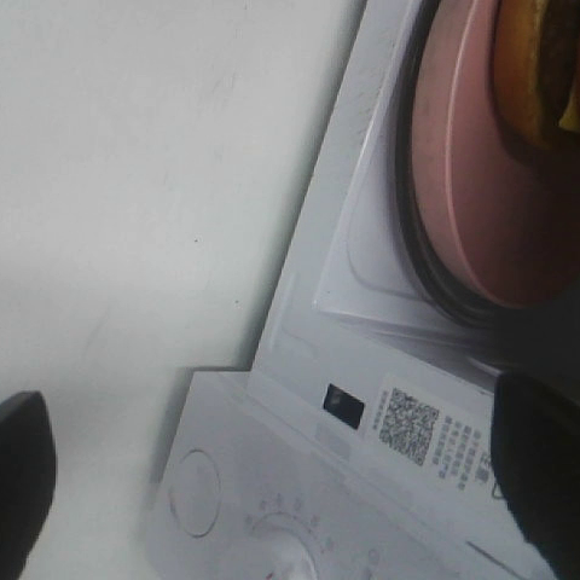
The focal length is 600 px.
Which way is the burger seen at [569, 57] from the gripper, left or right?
Going by the photo, right.
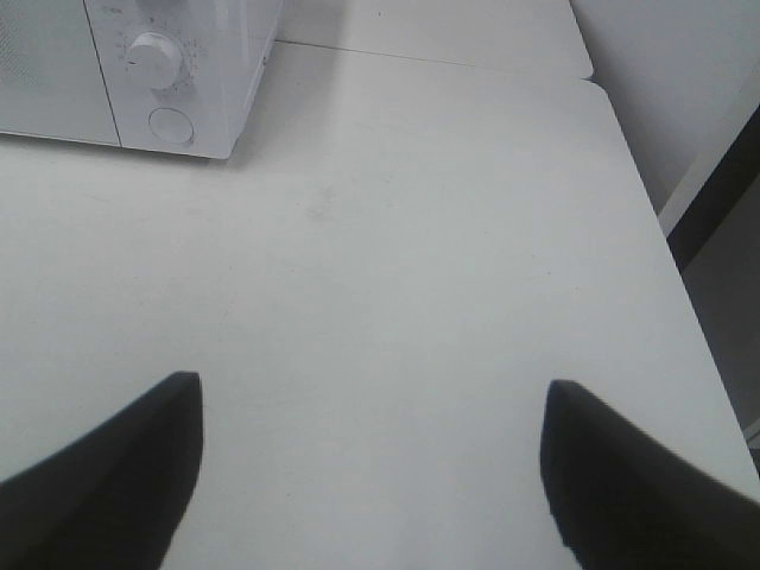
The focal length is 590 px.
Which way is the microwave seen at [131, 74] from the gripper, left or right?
Going by the photo, left.
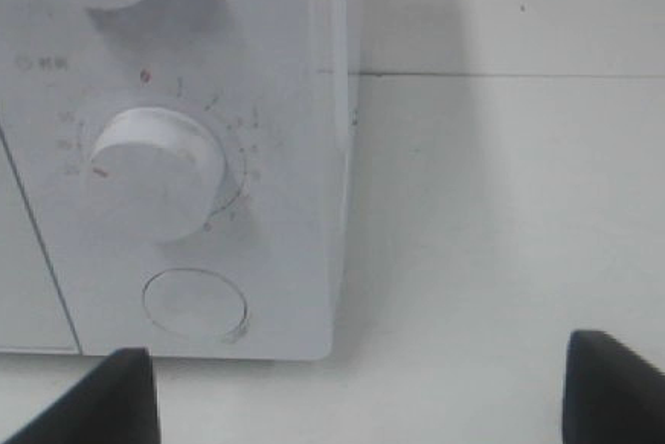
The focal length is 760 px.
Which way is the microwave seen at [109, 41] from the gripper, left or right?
Going by the photo, left.
